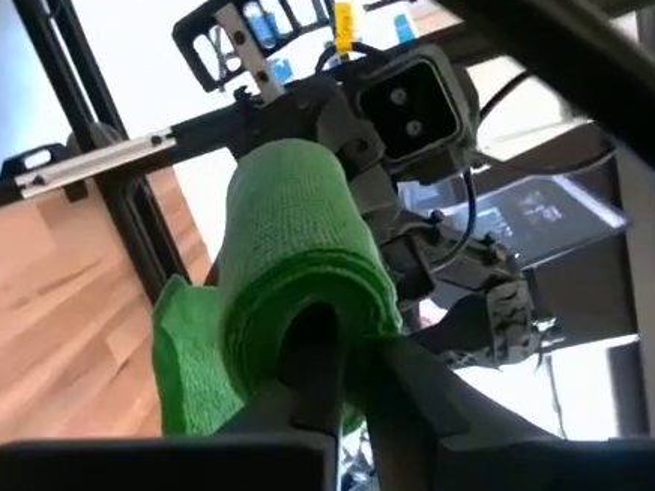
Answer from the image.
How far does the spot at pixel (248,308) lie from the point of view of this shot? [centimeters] 8.9 cm
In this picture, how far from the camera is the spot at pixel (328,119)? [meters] 0.219 m
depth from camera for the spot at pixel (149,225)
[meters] 0.581 m
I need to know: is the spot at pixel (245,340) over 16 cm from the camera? no
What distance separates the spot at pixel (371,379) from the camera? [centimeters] 8.9 cm
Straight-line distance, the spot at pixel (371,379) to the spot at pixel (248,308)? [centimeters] 2.6 cm
